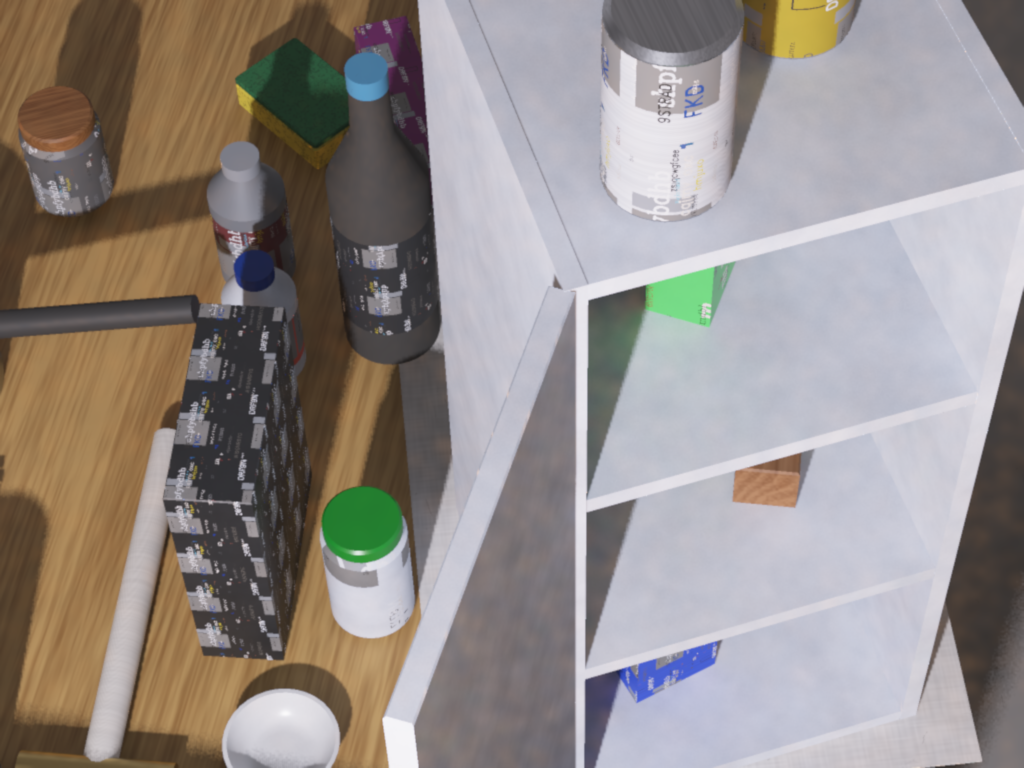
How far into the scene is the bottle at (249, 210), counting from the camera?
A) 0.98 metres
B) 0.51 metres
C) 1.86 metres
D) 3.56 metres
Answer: C
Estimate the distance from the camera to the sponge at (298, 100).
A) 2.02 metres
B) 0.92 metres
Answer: A
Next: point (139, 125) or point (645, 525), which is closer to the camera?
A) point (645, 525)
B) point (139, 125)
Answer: A
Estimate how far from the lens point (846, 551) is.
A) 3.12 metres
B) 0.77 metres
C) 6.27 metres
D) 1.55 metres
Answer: D
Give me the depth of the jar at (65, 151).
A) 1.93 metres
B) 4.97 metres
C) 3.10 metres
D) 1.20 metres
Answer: A
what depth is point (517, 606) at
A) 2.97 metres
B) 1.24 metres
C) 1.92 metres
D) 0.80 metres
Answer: B
